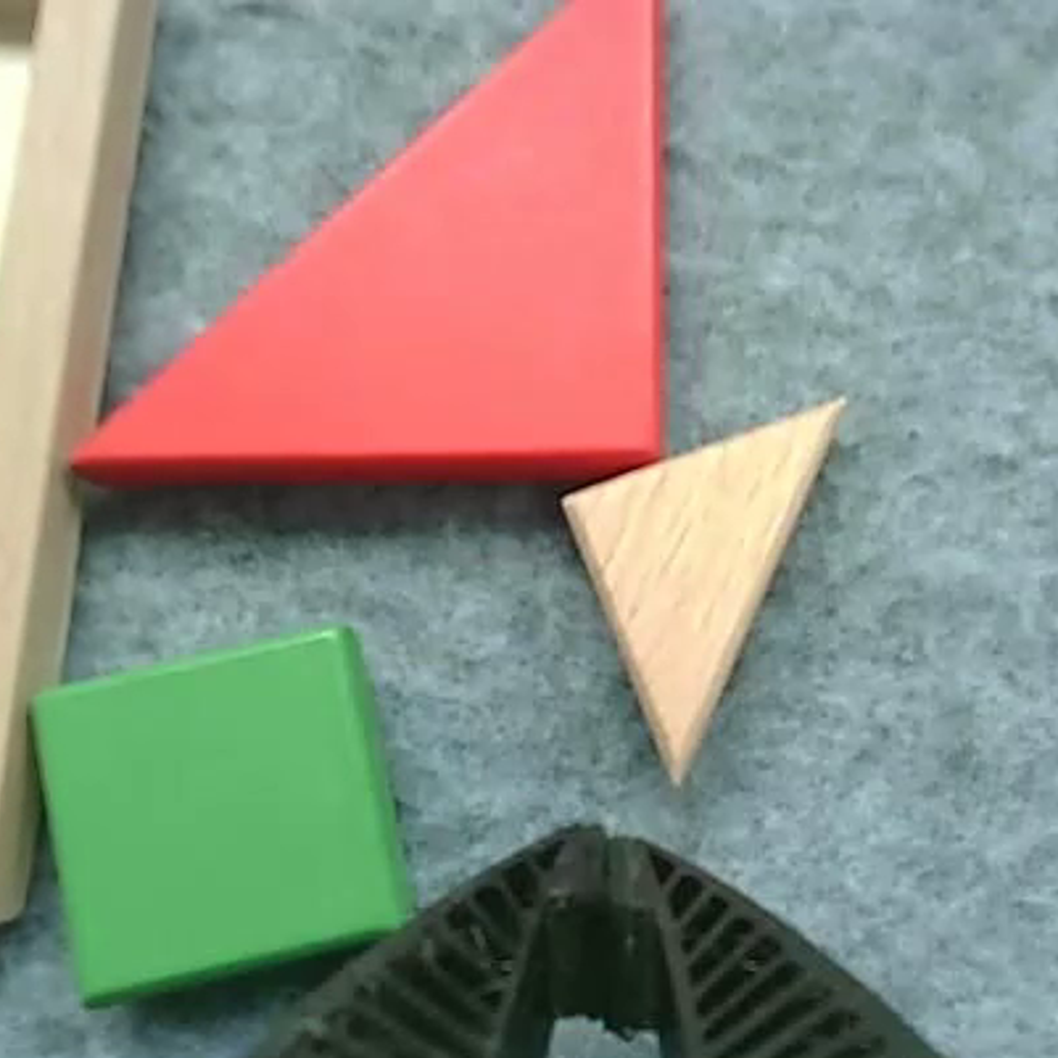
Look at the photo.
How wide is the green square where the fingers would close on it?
My estimate is 3.5 centimeters.
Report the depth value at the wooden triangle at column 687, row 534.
I'd say 13.1 centimeters.
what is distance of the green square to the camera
I'd estimate 12.8 centimeters.
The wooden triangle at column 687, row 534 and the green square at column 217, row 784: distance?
5.7 centimeters
